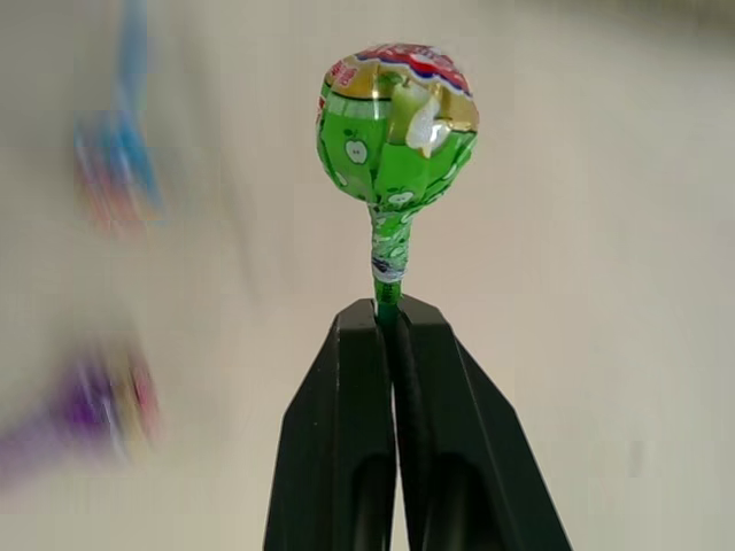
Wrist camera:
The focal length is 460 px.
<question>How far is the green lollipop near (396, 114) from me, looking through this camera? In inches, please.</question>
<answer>~2.9in</answer>
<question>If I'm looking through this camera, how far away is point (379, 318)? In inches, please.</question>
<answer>~3.5in</answer>
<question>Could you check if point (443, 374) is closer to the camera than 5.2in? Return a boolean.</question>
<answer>true</answer>
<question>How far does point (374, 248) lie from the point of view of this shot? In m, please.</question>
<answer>~0.087m</answer>
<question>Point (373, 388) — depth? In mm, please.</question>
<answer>~66mm</answer>
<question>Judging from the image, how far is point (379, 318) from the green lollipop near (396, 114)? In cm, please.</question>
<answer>~3.7cm</answer>
